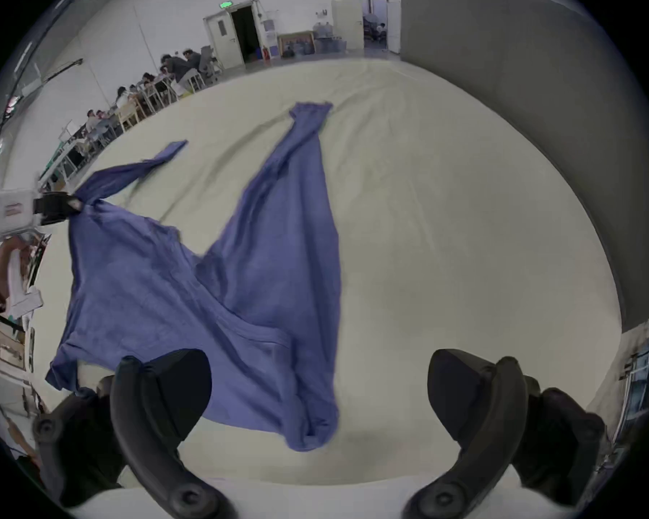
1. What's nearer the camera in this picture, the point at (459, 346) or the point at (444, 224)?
point at (459, 346)
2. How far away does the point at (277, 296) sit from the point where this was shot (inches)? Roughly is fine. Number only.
7
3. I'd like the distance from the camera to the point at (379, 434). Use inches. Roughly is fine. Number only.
5
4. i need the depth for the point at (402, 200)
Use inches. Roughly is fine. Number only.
9
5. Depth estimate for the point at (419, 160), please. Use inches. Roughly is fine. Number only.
10
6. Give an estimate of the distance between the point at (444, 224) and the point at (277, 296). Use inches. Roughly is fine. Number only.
8
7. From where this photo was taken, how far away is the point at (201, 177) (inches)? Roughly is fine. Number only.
11
